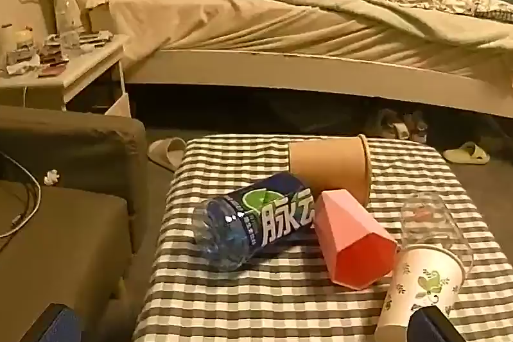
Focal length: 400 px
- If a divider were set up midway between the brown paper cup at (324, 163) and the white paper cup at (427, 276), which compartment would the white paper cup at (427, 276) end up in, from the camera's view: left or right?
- Right
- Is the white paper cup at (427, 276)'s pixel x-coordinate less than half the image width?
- No
